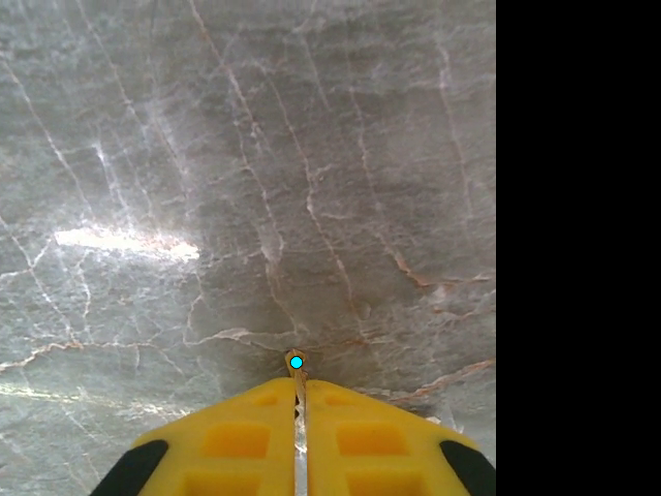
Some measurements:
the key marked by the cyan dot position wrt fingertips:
Left by 2 mm / up by 10 mm / forward by 1 mm
